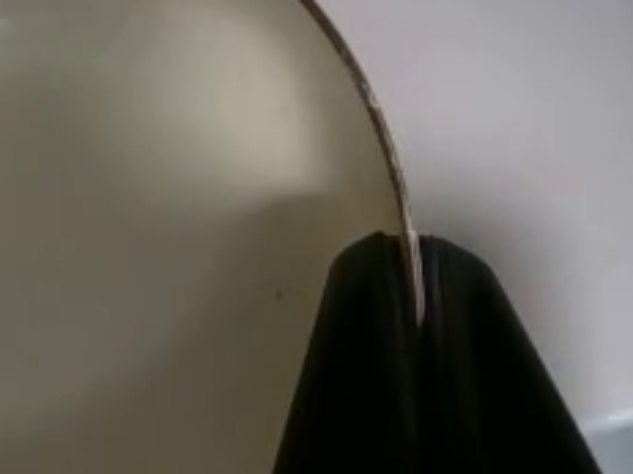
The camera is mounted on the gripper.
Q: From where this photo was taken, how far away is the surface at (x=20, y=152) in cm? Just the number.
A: 15.9
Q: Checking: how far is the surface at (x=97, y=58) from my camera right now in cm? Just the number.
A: 15.6
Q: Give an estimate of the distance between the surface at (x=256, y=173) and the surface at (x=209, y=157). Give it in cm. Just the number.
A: 0.9
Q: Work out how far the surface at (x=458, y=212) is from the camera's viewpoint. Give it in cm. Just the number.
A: 14.4
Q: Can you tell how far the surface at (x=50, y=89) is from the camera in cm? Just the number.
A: 15.8
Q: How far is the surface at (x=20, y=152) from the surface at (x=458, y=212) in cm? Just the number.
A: 7.6
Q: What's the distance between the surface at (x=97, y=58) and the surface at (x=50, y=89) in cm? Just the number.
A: 1.0
